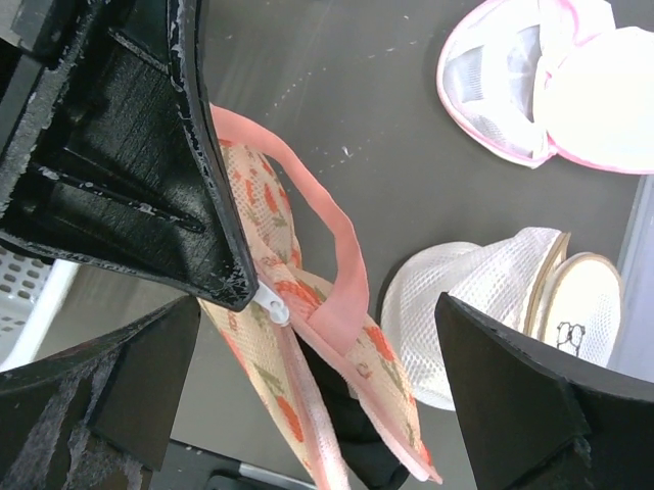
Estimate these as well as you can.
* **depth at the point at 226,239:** 13.2 cm
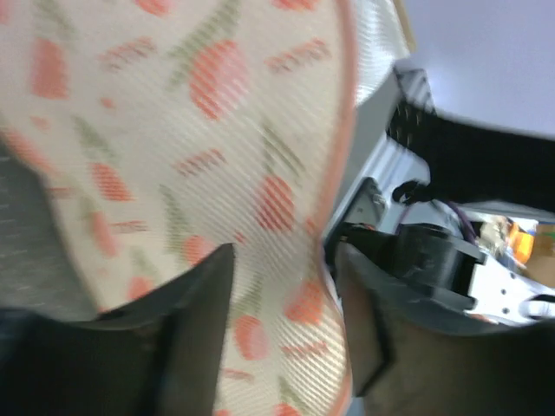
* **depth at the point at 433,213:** 62.0 cm
